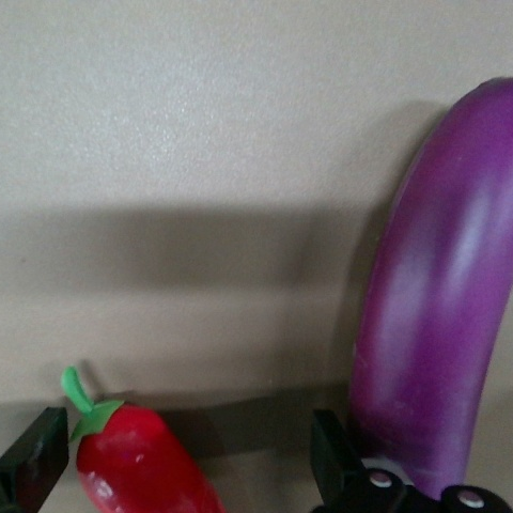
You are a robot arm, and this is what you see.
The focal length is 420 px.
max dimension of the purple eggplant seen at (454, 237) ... 4.7 in
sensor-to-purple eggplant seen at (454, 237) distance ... 4.5 in
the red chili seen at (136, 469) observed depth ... 5.1 in
